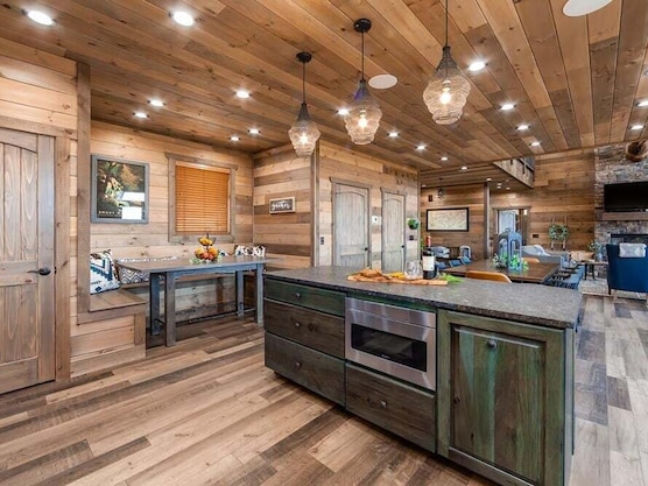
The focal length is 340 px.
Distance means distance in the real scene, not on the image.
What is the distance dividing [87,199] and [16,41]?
1197 millimetres

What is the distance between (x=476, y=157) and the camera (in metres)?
5.91

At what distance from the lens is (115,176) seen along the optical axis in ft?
14.1

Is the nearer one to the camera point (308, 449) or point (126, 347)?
point (308, 449)

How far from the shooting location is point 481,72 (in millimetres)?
2813

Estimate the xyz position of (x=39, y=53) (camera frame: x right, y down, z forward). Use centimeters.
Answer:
(-217, -145, 266)

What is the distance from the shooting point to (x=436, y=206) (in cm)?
1170

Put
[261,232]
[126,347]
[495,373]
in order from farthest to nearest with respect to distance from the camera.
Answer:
1. [261,232]
2. [126,347]
3. [495,373]

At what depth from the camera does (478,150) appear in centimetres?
543

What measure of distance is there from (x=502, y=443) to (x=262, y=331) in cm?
303

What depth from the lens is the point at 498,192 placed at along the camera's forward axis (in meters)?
11.7

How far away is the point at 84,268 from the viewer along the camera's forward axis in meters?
2.91

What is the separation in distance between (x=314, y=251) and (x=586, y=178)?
10.1 metres

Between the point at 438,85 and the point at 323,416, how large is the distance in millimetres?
2181

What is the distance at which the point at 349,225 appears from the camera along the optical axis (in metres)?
5.34

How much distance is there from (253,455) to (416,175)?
244 inches

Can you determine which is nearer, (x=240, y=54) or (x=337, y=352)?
(x=337, y=352)

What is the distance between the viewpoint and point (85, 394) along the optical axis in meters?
2.59

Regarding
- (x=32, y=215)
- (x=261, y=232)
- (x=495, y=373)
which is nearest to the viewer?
(x=495, y=373)

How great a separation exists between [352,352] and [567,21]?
8.36 feet

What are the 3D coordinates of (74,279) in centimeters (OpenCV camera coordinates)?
(-206, 30, 287)

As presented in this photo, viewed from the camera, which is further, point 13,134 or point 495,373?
point 13,134

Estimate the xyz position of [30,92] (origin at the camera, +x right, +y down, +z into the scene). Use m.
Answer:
(-2.22, -1.14, 2.65)
